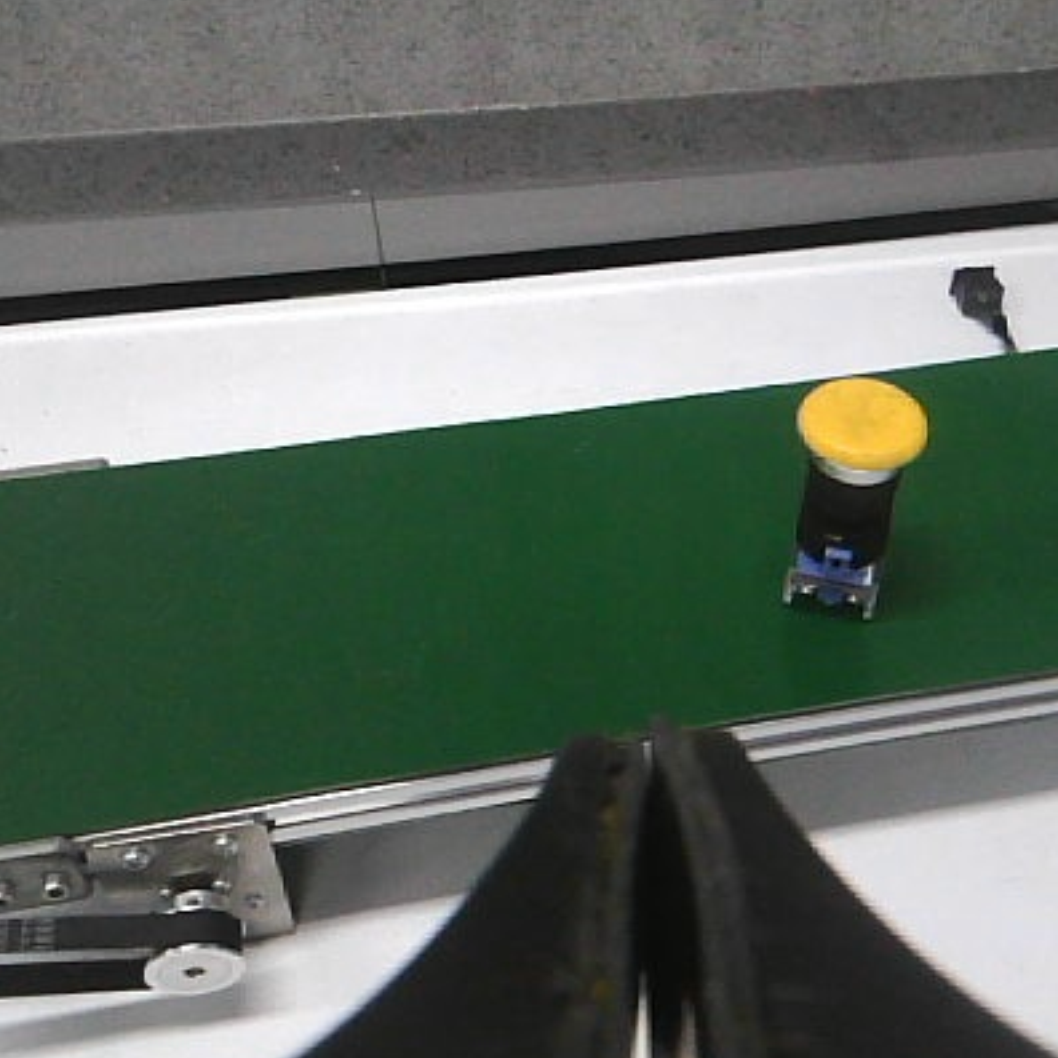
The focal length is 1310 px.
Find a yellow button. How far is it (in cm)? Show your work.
Location: (861, 423)
Edges: (800, 423), (925, 423)
Span in pixels = 925 − 800 = 125 px
Actual span ≈ 3.4 cm
Distance from the camera = focal length × actual span / span in pixels = 1310 × 3.4 / 125 = 35.6 cm
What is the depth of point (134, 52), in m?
0.613
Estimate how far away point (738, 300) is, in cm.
64.9
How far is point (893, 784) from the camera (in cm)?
46.2
